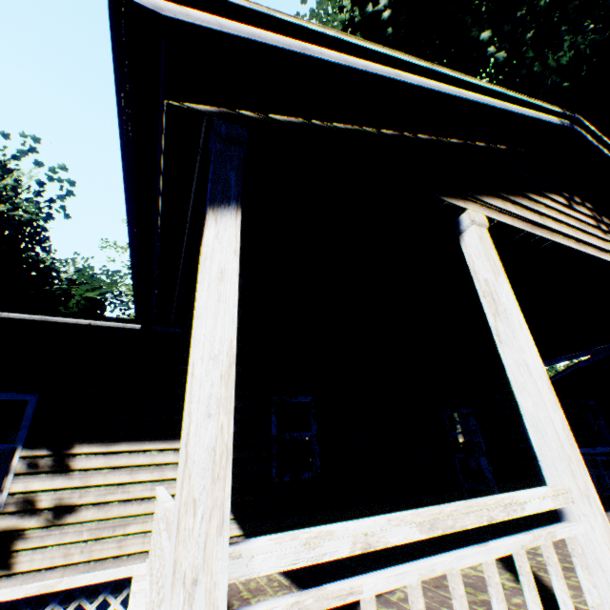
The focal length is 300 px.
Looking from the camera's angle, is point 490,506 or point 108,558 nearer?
point 490,506

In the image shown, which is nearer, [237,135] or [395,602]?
[237,135]

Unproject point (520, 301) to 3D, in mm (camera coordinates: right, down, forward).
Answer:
(3694, -57, 5219)

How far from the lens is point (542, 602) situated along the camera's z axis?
2.86 meters

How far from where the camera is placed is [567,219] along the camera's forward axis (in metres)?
4.25

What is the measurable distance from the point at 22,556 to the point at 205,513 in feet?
17.5

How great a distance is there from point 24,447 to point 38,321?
1977 millimetres

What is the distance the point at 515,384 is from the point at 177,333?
4.69 metres

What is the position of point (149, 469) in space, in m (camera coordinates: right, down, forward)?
(-2.63, 2.77, 5.14)

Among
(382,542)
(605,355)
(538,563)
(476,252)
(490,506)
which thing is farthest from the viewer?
(605,355)

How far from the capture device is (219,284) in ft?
5.20

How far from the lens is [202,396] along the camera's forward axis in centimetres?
132

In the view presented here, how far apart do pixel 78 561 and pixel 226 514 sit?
17.0ft

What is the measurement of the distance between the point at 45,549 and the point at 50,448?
1325 millimetres

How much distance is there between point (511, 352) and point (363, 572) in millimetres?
3437

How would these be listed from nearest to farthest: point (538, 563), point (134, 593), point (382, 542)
point (382, 542)
point (134, 593)
point (538, 563)

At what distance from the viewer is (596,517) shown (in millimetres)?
1995

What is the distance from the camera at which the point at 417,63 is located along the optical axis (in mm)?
2537

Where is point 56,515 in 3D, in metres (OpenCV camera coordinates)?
(-3.64, 3.08, 4.47)

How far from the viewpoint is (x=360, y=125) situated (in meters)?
2.89

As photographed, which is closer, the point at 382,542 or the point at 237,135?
the point at 382,542

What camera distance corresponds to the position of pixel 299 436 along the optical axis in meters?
6.48

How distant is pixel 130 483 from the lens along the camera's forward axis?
16.3ft
